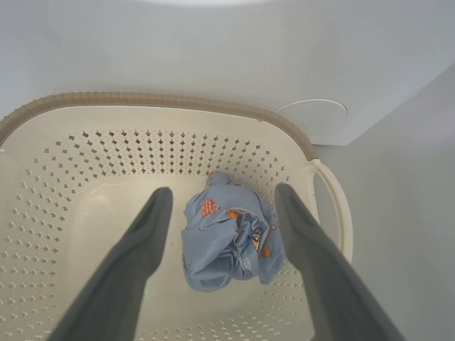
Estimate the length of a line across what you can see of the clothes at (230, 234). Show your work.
True span ≈ 10.4 cm
Opposite edges: (222, 172), (237, 279)
Apparent span = √((237 − 222)² + (279 − 172)²) = 108 px
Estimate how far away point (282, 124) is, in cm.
23.2
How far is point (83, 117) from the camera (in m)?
0.218
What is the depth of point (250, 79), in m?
0.232
